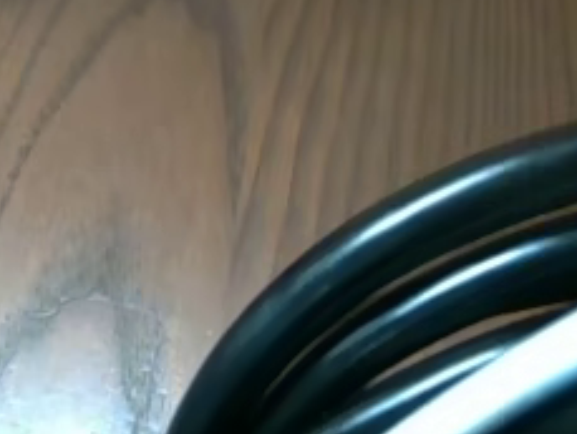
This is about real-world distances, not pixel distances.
- How far are pixel (139, 147) and pixel (454, 261) from each other?
- 180 mm
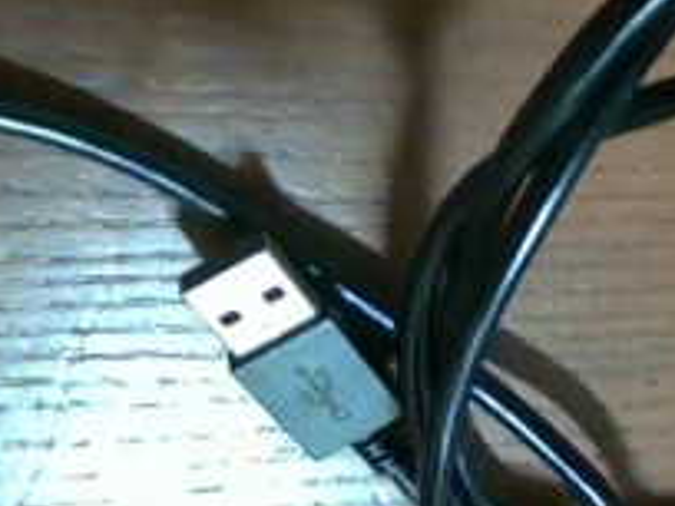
- How far are pixel (507, 226) and pixel (405, 282) from each other?
- 28 mm
